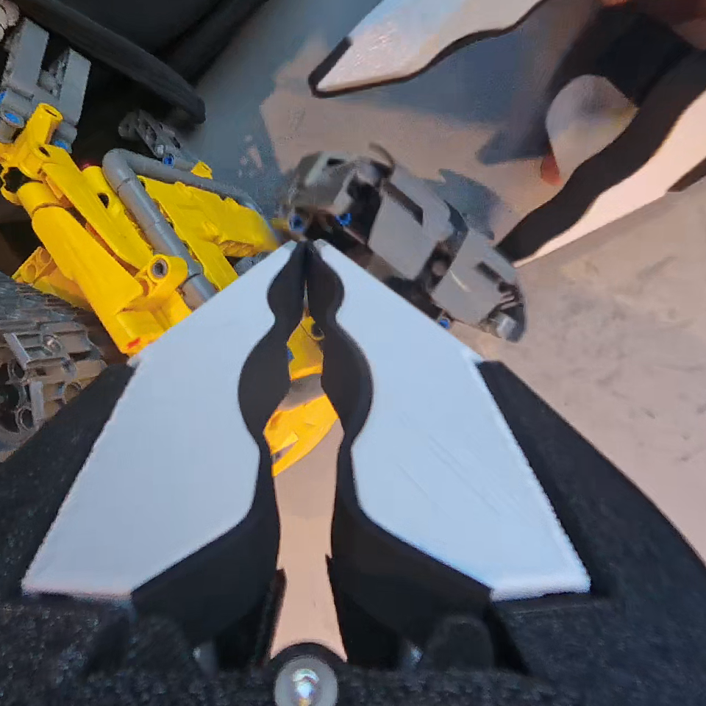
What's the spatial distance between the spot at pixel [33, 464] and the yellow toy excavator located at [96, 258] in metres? Approx. 0.091 metres
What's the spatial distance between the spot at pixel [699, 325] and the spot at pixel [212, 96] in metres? Approx. 0.238 metres
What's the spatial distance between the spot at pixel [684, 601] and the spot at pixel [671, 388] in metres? Approx. 0.187 metres
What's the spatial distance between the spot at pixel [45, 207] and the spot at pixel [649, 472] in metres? Approx. 0.230 metres
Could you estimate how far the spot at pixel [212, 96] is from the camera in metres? Approx. 0.285 metres
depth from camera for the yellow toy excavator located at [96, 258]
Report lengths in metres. Approx. 0.153 metres
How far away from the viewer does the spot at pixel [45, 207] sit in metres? Approx. 0.157 metres
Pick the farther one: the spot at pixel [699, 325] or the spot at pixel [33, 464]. The spot at pixel [699, 325]
